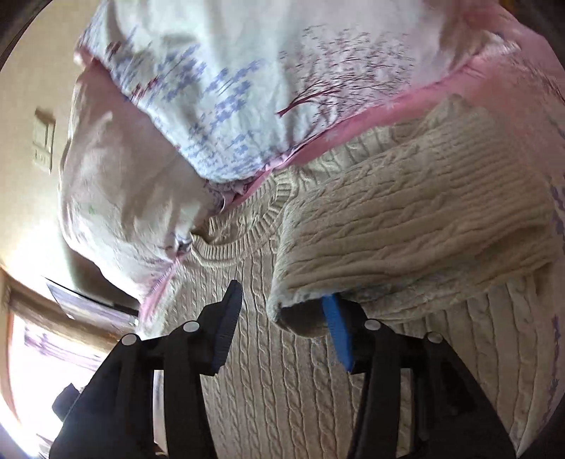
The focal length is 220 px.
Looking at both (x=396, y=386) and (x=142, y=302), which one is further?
(x=142, y=302)

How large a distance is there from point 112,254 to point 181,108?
29.4 centimetres

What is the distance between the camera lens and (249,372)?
0.13 m

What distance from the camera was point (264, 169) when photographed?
208 millimetres

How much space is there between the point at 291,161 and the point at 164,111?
0.13 meters

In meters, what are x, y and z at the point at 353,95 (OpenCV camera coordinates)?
(0.057, -0.106, 0.141)

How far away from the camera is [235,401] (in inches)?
5.12

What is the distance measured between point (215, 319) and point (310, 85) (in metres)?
0.16

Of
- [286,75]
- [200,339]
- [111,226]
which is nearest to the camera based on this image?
[200,339]

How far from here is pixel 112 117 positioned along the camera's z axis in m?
0.17

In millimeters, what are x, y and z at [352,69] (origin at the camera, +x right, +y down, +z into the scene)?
(50, -113, 117)

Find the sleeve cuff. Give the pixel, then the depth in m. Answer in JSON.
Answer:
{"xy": [300, 314], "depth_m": 0.107}

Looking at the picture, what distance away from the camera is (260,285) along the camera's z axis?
0.525 feet

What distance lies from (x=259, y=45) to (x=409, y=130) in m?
0.12

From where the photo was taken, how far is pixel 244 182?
0.24 m

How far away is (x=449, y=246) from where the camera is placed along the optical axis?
0.07 m

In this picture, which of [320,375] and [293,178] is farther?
[293,178]

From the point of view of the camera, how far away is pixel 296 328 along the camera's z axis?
0.349 feet
